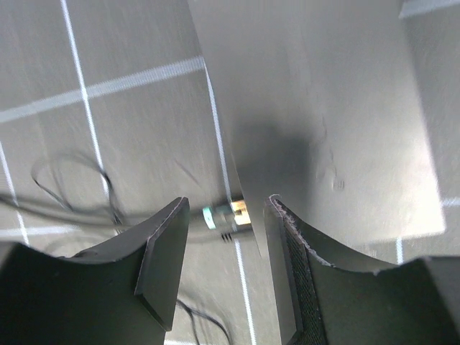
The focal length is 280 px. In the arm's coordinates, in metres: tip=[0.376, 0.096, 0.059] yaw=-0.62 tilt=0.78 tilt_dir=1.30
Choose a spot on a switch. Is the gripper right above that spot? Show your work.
Switch: pixel (240, 212)
Spot straight below the gripper: (237, 197)
Gap right in the picture ≈ 0.000 m
Gap up in the picture ≈ -0.011 m
Picture right, in the arm's axes = (cos(yaw), sin(yaw)) = (cos(-0.62), sin(-0.62)) = (0.814, -0.581)
Picture up, in the arm's axes = (-sin(yaw), cos(yaw)) = (0.581, 0.814)
Move = gap right · picture right + gap up · picture up = 0.000 · (0.814, -0.581) + (-0.011) · (0.581, 0.814) = (-0.006, -0.009) m
Target = tip + move = (0.376, 0.096) + (-0.006, -0.009) = (0.370, 0.087) m
Length of the move = √((-0.006)² + (-0.009)²) = 0.011 m
Lined up (within 0.02 m)? 0.011 < 0.02, so yes
